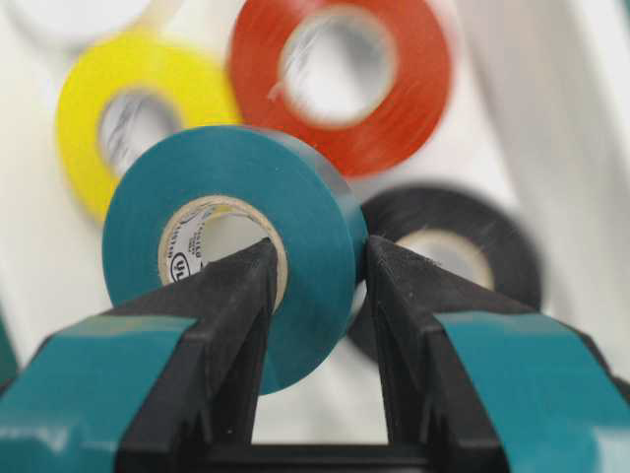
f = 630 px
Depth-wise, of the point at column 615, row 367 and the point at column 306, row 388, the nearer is the point at column 615, row 367.
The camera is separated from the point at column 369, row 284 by 155 millimeters.
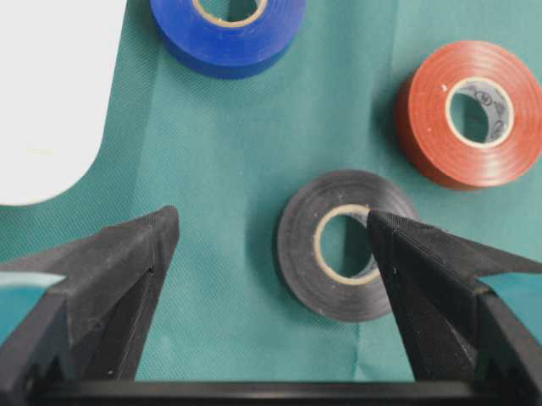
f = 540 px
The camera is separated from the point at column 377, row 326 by 260 millimeters.
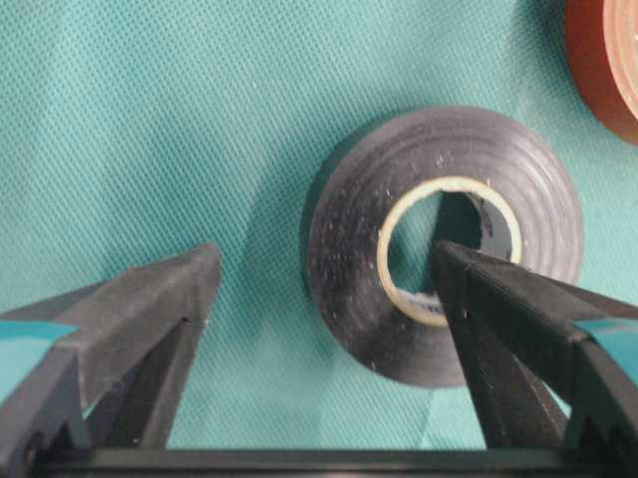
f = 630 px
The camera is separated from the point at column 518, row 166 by 153 millimeters.
